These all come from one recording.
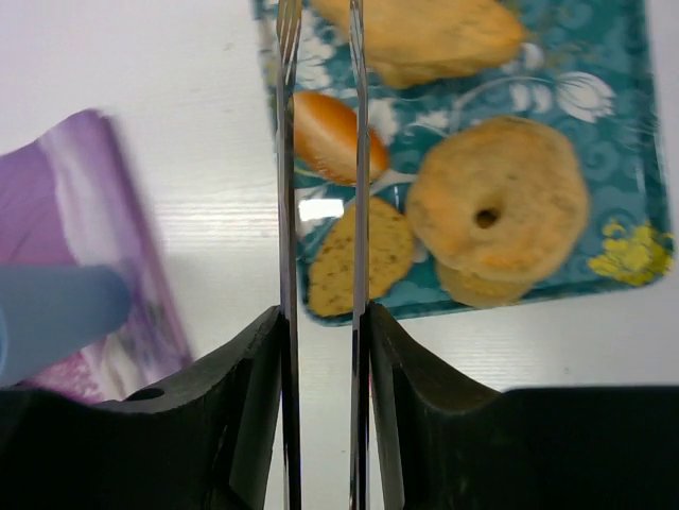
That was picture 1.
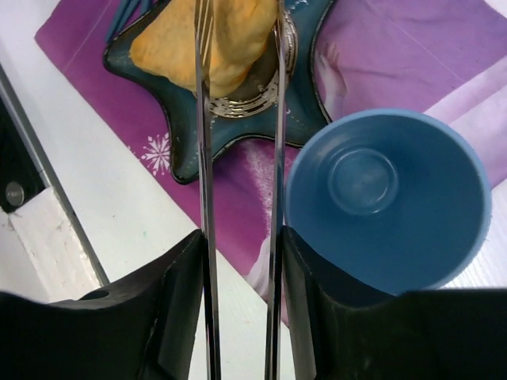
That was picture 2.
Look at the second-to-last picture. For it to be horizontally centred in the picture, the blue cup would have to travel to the right.
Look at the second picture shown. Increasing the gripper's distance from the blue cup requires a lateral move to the left.
